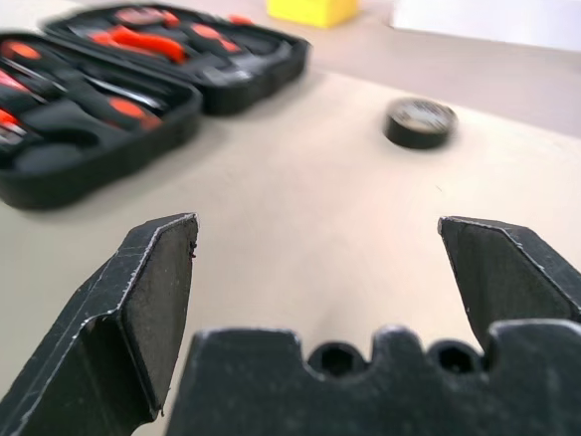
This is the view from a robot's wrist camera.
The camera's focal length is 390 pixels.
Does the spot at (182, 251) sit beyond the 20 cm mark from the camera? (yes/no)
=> No
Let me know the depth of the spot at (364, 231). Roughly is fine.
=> 21 cm
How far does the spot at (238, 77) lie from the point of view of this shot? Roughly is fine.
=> 31 cm
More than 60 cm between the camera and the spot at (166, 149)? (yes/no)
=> No
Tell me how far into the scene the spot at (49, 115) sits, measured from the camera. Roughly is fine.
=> 25 cm
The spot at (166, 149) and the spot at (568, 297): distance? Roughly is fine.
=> 24 cm
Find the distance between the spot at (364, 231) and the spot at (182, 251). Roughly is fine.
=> 14 cm
